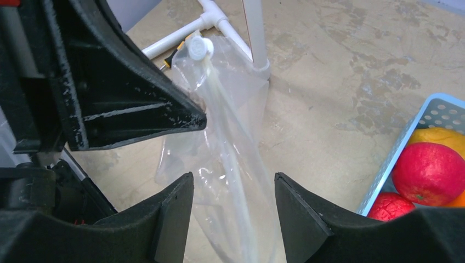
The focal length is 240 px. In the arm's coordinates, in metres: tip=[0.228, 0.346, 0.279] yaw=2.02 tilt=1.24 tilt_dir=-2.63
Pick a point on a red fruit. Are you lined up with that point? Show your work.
Red fruit: at (428, 171)
Spot straight below the gripper: (263, 216)
Offset right in the picture ≈ 0.203 m
Offset up in the picture ≈ 0.036 m
Picture right, in the arm's axes = (cos(yaw), sin(yaw)) = (cos(2.02), sin(2.02)) = (-0.434, 0.901)
Picture up, in the arm's axes = (-sin(yaw), cos(yaw)) = (-0.901, -0.434)
Move = offset right * picture right + offset up * picture up = 0.203 * (-0.434, 0.901) + 0.036 * (-0.901, -0.434) = (-0.121, 0.167) m
Target = tip + move = (0.228, 0.346) + (-0.121, 0.167) = (0.107, 0.513) m
Distance to move = sqrt((-0.121)^2 + 0.167^2) = 0.206 m
Lined up (within 0.02 m)? 0.206 >= 0.02, so no
